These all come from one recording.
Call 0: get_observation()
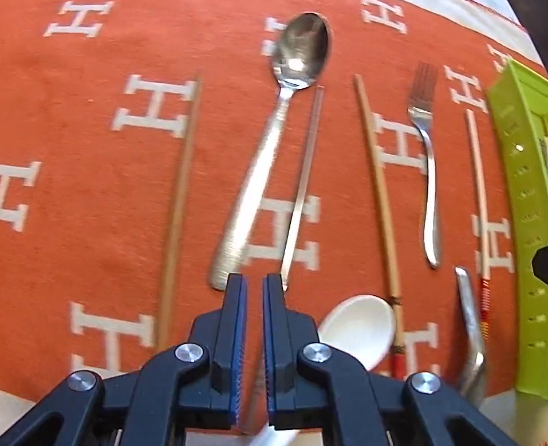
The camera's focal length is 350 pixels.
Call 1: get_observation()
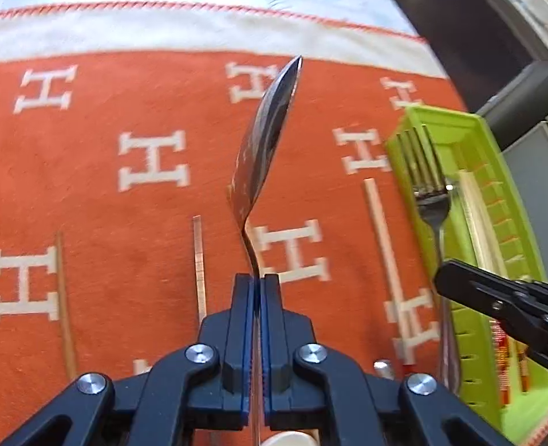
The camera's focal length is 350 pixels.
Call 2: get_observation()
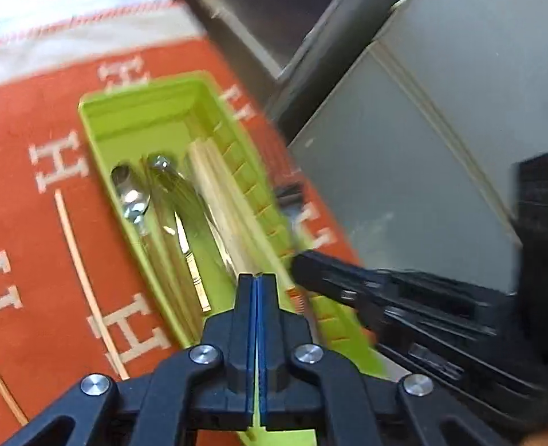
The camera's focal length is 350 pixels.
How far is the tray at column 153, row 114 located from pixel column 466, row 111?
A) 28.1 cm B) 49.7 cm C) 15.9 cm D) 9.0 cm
B
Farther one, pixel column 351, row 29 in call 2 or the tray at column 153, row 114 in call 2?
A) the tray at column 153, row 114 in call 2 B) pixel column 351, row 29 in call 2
B
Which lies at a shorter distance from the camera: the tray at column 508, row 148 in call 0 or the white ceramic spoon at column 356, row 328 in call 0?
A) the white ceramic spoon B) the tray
A
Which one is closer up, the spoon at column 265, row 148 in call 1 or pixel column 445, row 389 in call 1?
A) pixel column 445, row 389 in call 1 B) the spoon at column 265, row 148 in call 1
A
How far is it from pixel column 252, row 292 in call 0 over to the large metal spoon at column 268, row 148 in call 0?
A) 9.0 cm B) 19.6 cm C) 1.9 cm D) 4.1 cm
A
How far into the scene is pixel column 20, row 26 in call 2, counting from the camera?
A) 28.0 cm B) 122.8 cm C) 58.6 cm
A
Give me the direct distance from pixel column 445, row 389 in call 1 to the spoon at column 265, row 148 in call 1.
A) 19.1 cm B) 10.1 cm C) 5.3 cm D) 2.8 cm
B
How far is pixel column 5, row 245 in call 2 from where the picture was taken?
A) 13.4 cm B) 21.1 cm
B
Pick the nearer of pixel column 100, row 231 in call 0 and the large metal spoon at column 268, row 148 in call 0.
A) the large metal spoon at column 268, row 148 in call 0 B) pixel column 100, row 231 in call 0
B
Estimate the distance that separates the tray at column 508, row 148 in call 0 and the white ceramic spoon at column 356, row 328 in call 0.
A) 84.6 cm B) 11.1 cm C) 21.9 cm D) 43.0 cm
C
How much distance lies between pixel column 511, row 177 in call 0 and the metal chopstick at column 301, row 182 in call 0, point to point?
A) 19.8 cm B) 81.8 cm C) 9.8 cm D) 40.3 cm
A
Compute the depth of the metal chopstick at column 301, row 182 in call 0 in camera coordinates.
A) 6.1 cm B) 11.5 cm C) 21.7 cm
C
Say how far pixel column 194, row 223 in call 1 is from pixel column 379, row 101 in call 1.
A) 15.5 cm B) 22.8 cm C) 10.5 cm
B
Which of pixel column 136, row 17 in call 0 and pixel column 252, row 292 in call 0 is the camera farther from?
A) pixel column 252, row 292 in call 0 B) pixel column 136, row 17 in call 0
B
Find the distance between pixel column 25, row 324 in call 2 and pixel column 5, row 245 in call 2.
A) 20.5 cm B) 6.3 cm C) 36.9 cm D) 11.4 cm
B
